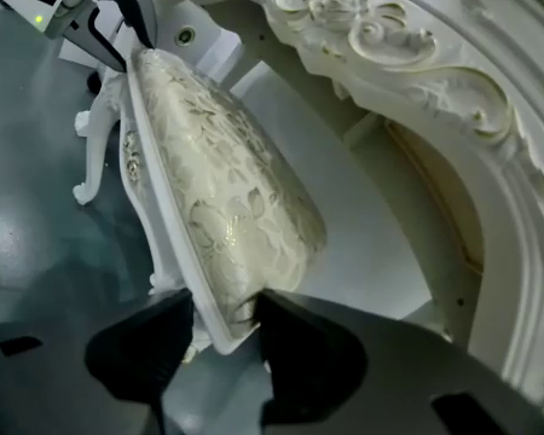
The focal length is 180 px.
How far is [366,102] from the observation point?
0.110 m

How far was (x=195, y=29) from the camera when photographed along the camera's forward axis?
39.6 cm

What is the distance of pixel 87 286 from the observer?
26.6 centimetres

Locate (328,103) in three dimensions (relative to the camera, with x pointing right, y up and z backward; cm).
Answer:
(15.0, 27.4, -40.5)

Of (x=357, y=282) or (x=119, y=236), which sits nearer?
(x=119, y=236)

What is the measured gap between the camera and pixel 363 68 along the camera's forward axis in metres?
0.088

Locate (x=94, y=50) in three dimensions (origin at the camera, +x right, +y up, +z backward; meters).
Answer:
(-0.183, 0.184, -0.089)

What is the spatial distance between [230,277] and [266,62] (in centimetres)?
61.7

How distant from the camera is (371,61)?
0.272ft

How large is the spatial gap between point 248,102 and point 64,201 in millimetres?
659

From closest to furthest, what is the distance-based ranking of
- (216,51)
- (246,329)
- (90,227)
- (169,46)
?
(246,329) → (90,227) → (169,46) → (216,51)

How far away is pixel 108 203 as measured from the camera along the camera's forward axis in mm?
377

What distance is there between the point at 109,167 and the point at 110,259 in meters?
0.303

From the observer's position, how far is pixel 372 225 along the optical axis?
0.463 m

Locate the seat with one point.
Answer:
(227, 189)

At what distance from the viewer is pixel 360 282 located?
49.4cm

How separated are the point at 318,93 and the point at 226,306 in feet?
1.648

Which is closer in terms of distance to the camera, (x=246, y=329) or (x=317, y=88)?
(x=246, y=329)
